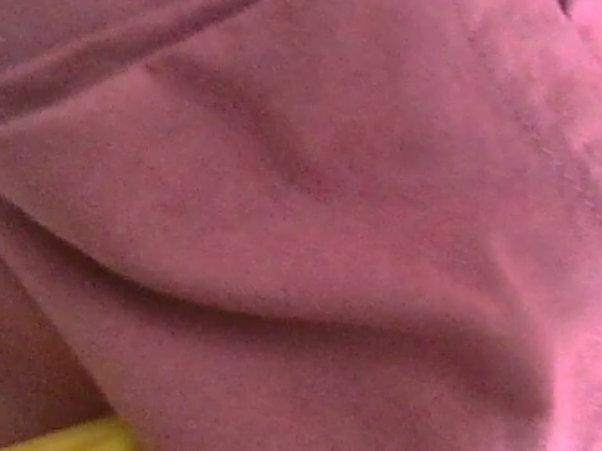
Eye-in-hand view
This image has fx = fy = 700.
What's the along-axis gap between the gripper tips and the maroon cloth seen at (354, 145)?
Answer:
2.2cm in the pointing direction.
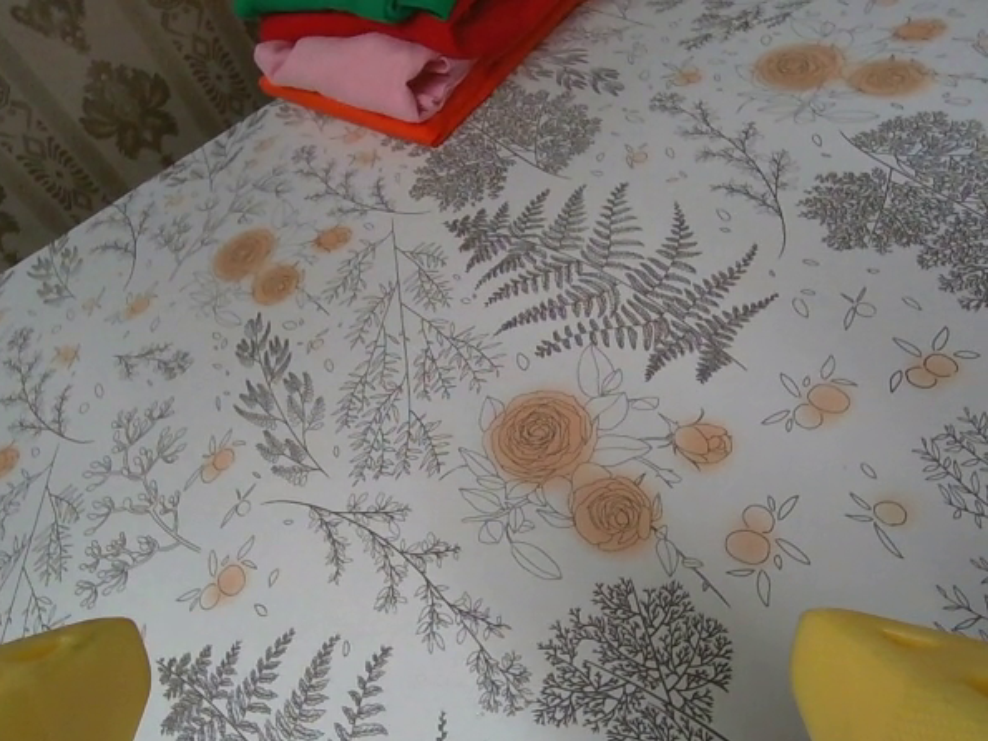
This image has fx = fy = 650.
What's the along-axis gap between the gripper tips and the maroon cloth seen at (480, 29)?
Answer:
32.6cm in the pointing direction.
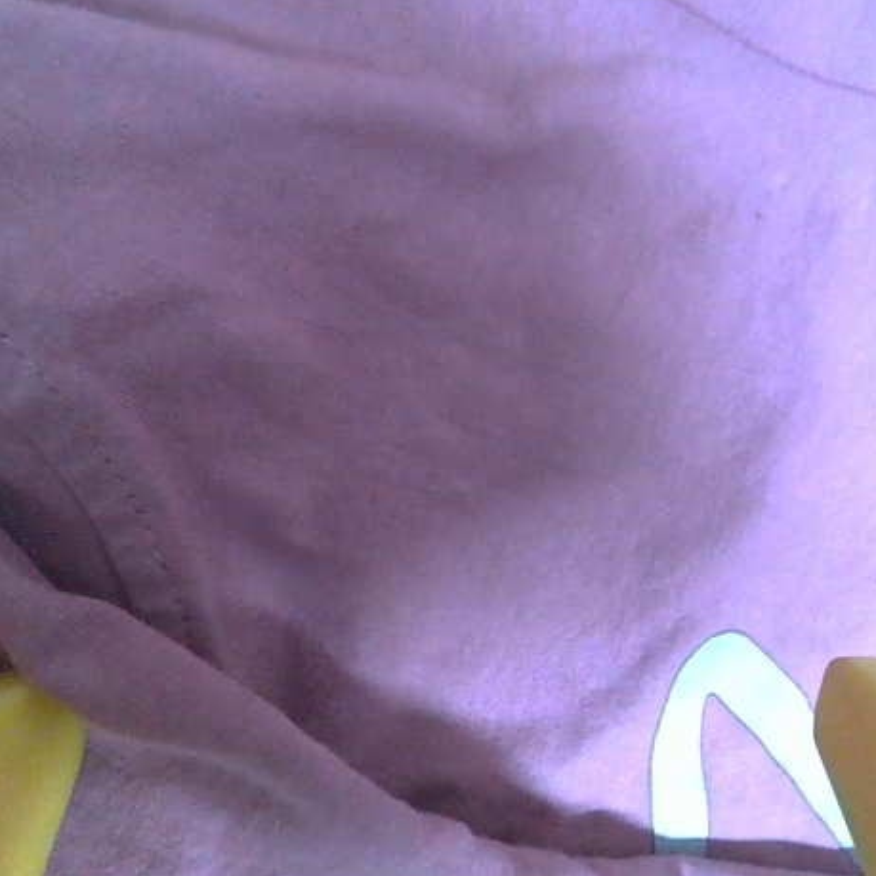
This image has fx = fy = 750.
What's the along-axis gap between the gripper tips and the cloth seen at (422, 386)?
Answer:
3.6cm in the pointing direction.
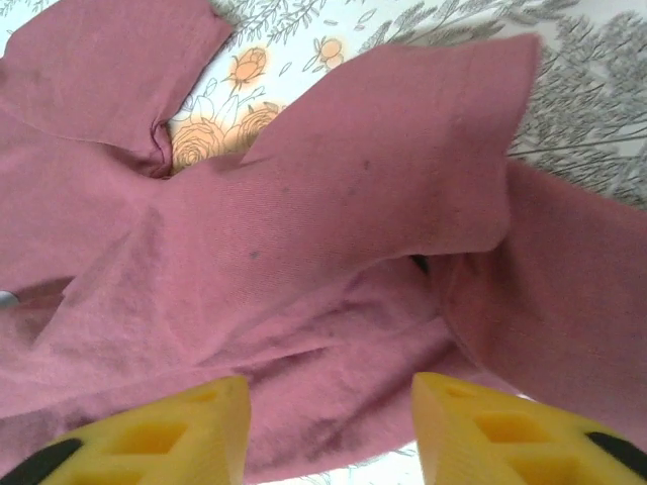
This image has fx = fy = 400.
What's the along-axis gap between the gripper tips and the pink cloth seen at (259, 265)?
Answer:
4.8cm in the pointing direction.
